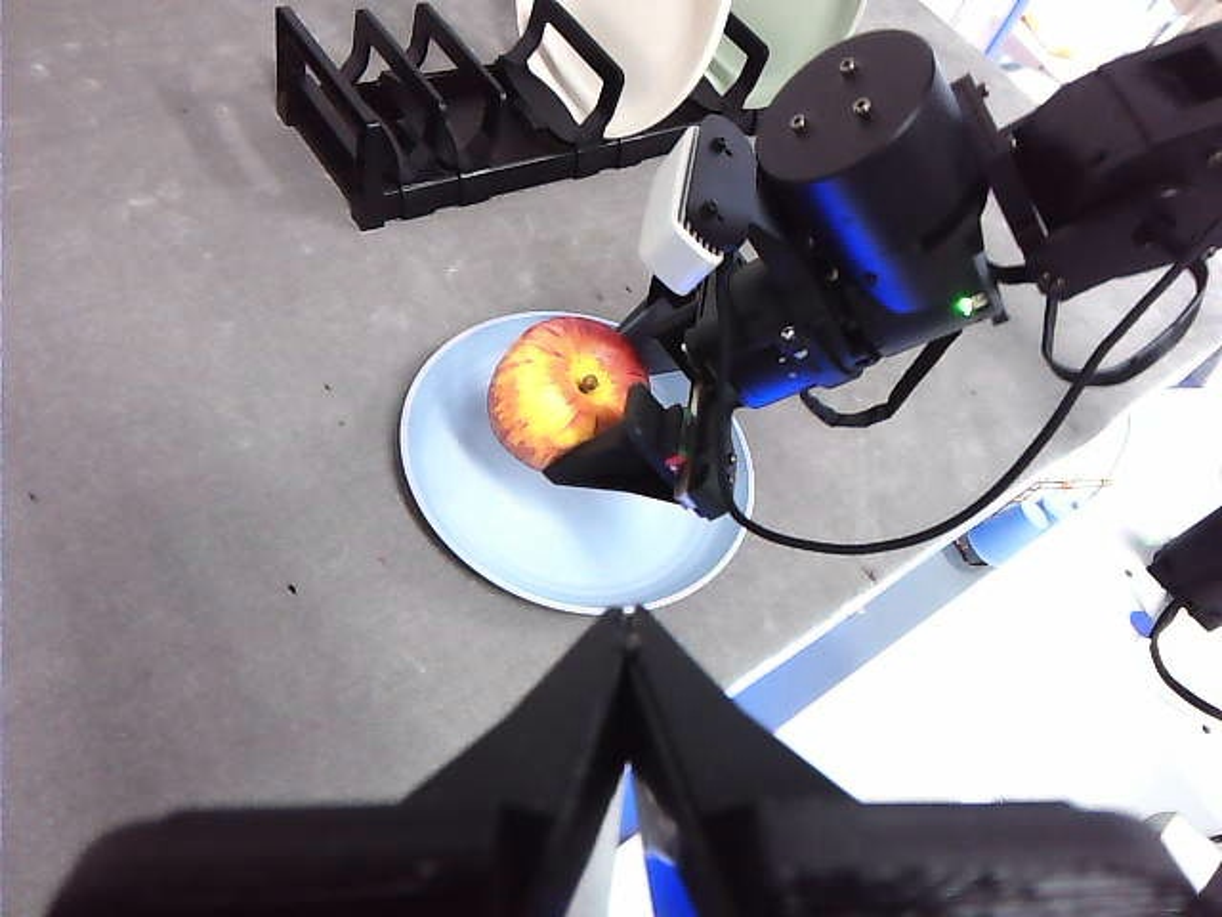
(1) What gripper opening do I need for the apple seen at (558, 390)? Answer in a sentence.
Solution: From the image, the width of the apple seen at (558, 390) is estimated at 7.7 centimetres.
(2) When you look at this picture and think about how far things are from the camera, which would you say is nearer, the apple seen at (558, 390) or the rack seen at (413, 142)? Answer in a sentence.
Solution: Comparing the apple seen at (558, 390) and the rack seen at (413, 142), the smaller distance from the camera belongs to the apple.
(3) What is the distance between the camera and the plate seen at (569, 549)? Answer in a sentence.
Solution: The range from the camera to the plate seen at (569, 549) is 46.0 centimetres.
